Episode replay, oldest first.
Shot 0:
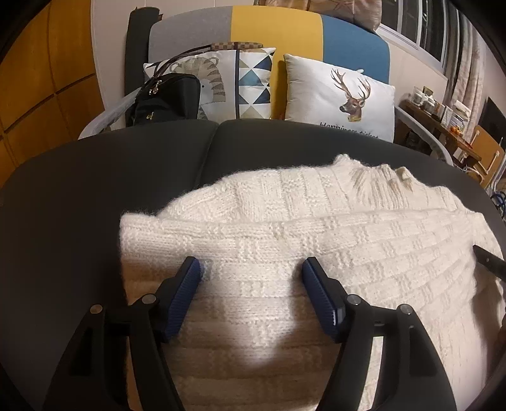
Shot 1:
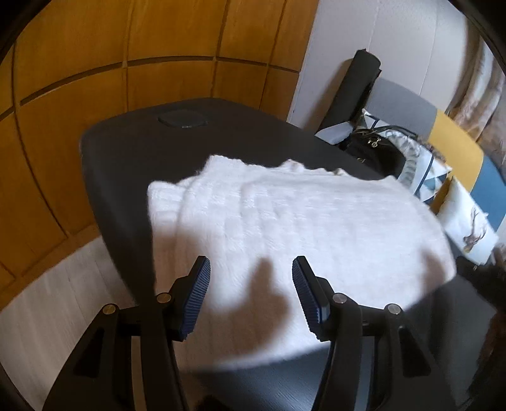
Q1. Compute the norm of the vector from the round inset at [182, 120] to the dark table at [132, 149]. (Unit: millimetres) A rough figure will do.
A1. Straight line: 172 mm.

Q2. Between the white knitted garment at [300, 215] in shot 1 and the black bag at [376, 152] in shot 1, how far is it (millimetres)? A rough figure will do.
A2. About 683 mm apart.

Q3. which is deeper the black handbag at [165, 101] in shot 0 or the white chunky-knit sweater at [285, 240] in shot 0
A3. I'd go with the black handbag.

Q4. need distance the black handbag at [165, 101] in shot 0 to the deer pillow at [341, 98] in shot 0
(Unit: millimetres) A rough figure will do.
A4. Roughly 616 mm in a straight line.

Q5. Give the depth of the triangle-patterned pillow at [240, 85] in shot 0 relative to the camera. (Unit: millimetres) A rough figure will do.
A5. 561 mm.

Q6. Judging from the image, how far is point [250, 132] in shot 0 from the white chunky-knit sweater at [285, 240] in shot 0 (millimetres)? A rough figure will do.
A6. I'd say 192 mm.

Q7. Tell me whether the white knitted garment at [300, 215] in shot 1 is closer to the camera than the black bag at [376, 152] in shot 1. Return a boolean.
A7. True

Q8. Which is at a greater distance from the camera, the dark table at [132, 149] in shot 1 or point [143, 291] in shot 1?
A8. That would be the dark table at [132, 149] in shot 1.

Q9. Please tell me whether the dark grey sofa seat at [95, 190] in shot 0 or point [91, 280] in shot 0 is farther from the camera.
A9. The dark grey sofa seat at [95, 190] in shot 0 is the farther one.

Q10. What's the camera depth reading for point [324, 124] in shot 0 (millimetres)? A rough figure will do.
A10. Depth: 626 mm.

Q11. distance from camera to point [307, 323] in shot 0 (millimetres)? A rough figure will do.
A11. Its depth is about 92 mm.

